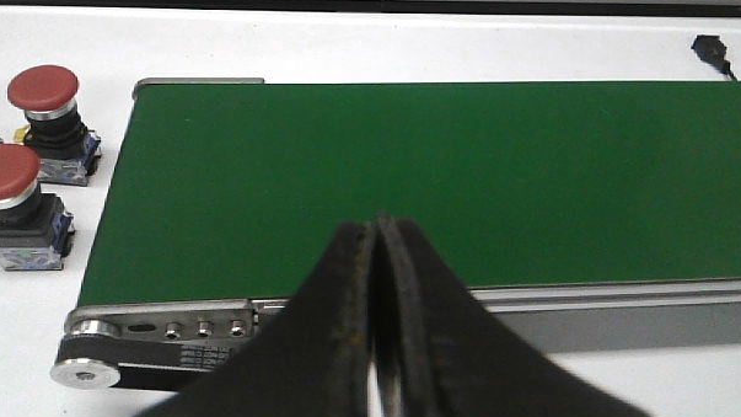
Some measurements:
The sideways correction needed to align the end effector with the green conveyor belt is 95 mm right.
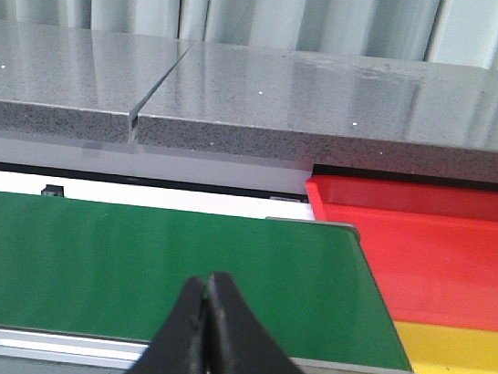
The sideways correction needed to align the end effector with the yellow tray seen at (x=455, y=361) is 179 mm right.
